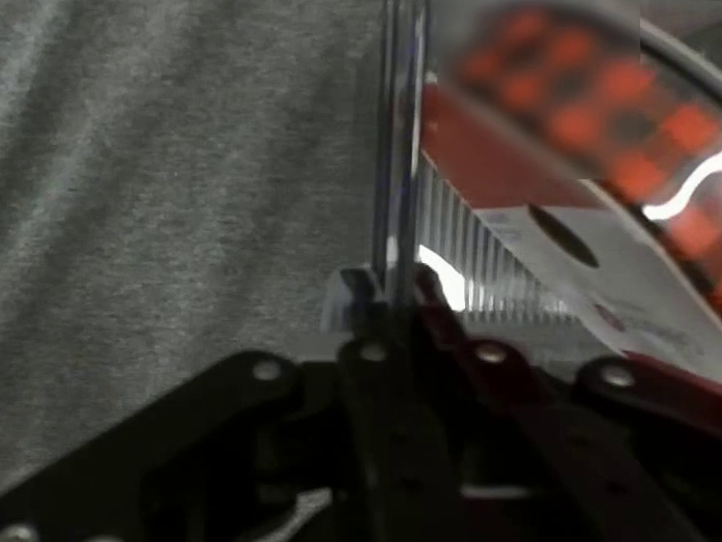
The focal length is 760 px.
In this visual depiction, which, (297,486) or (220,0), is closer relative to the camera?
(297,486)

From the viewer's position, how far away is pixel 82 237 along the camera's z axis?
254mm

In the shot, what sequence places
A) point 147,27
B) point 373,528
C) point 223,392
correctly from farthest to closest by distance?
point 147,27 > point 223,392 > point 373,528

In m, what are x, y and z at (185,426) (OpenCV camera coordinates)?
(-0.024, 0.021, 0.103)

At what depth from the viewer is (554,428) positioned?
105 mm

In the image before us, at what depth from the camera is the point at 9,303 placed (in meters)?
0.251

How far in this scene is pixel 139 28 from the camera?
25.2cm

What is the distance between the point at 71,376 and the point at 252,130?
0.107 m

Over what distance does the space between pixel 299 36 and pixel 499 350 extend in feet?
0.548

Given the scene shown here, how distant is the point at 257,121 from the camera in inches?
10.32

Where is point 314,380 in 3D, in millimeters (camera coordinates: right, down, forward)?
(-8, 18, 128)

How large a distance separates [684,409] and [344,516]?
0.056 meters

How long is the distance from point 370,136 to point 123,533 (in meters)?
0.202

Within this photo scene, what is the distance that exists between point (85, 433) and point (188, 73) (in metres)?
0.132

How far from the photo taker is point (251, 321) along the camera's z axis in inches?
10.50

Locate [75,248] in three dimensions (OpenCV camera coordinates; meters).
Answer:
(-0.099, -0.008, 0.254)

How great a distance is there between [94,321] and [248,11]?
4.76 inches

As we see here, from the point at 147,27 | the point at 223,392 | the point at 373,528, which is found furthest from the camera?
the point at 147,27

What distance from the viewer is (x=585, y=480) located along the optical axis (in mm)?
95

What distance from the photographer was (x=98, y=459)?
0.095 m

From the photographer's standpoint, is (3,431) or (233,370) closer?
(233,370)

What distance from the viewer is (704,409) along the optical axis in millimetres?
121

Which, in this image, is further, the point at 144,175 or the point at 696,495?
the point at 144,175
